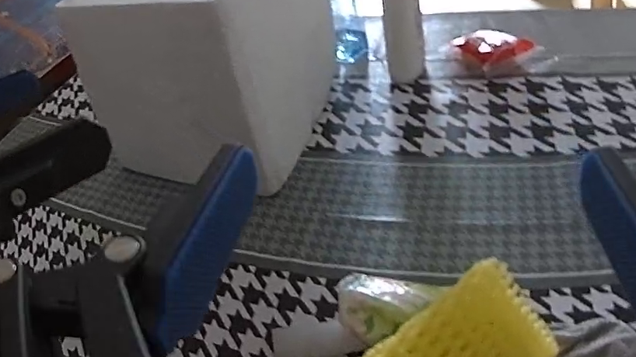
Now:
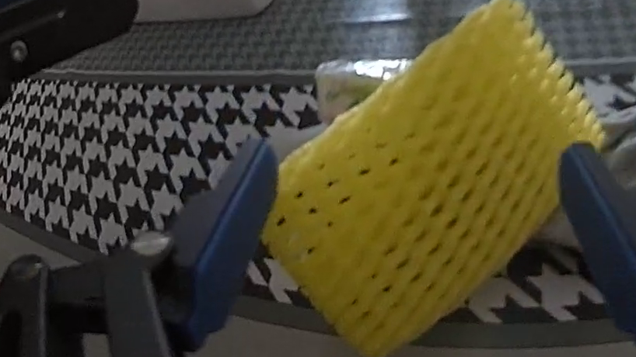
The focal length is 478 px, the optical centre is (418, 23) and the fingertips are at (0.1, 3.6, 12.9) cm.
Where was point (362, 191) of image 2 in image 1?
out of view
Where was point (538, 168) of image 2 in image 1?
out of view
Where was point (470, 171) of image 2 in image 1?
out of view
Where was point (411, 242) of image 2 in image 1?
out of view
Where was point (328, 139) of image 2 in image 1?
out of view
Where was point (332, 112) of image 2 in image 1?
[352, 324]
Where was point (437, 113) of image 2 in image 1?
[438, 348]
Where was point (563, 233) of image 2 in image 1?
out of view
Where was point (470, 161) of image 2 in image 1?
out of view
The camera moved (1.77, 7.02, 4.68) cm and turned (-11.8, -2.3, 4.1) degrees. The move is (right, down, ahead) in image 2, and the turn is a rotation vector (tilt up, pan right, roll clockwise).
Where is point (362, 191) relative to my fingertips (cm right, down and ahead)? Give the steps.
In image 1: out of view, so can't triangulate
Estimated depth ≈ 12.0 cm
Right of the camera ≈ -1.5 cm
Down from the camera ≈ 4.4 cm
Offset = (right, down, depth) - fingertips = (-1.5, 4.4, 12.0) - (0.1, 3.6, 12.9) = (-1.6, 0.8, -0.9) cm
Between the fingers? yes
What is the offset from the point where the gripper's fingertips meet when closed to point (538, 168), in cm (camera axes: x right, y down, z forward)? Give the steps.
In image 1: out of view, so can't triangulate
Estimated depth ≈ 13.9 cm
Right of the camera ≈ 3.7 cm
Down from the camera ≈ 4.5 cm
Offset = (right, down, depth) - fingertips = (3.7, 4.5, 13.9) - (0.1, 3.6, 12.9) = (3.6, 0.9, 1.0) cm
Between the fingers? maybe
